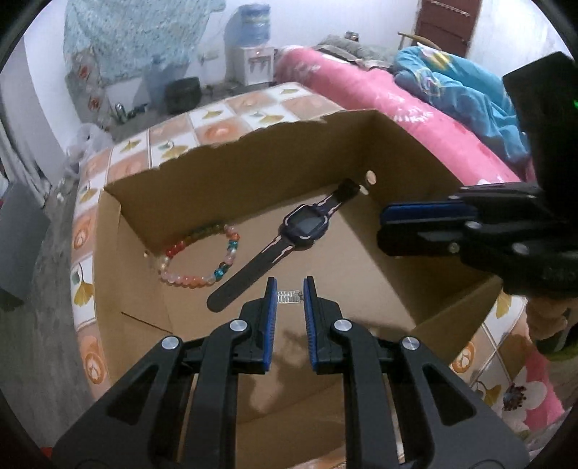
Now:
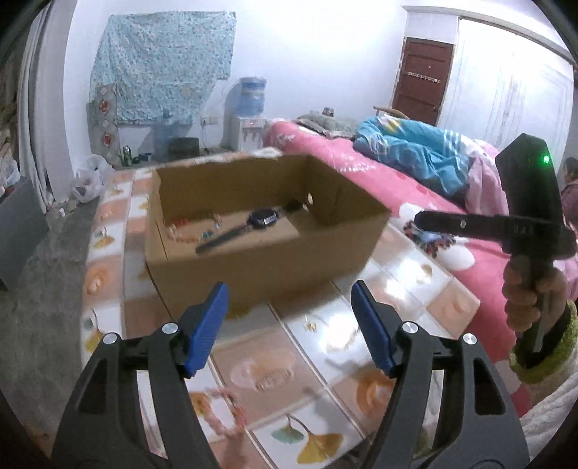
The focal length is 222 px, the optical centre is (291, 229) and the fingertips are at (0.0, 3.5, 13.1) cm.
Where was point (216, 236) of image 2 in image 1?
[234, 272]
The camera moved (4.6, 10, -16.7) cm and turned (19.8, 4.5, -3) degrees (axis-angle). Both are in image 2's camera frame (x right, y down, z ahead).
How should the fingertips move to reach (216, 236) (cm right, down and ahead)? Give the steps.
Match in image 1: (234, 272)
Lens distortion: small
Without the rotation = (234, 272) rotated by (-19.8, -4.5, 3) degrees = (200, 359)
Shift in y = 359 − 236 = 123 px
Pixels from centre = 359 − 229 = 130 px
Depth = (focal length × move down − pixels from centre × move ahead) ÷ shift = (222 × 10 − 130 × (-16.7)) ÷ 123 = (2220 − (-2171)) ÷ 123 = 4391 ÷ 123 = 35.7 cm
Right of the camera ≈ -12.5 cm
Down from the camera ≈ 1.2 cm
Offset = (right, down, depth) − fingertips = (-12.5, 1.2, 35.7) − (0.0, 3.5, 13.1) = (-12.5, -2.3, 22.6) cm
Would the fingertips close on that exact spot? no
